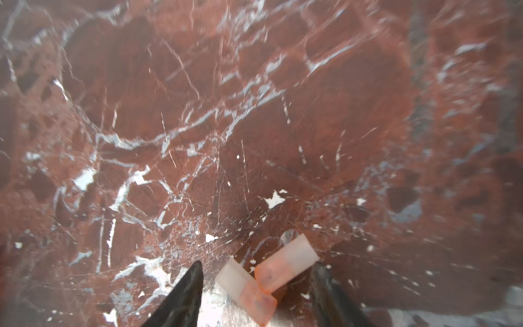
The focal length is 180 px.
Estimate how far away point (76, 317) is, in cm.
13.4
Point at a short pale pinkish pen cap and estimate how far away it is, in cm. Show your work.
Pixel: (297, 256)
Opposite edges: (258, 283), (311, 246)
Apparent span = √((311 − 258)² + (283 − 246)²) = 65 px
Physical span ≈ 3.7 cm
Distance from the camera = focal length × physical span / apparent span = 180 × 3.7 / 65 = 10.2 cm
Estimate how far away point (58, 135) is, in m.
0.17
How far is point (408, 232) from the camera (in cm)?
10.4
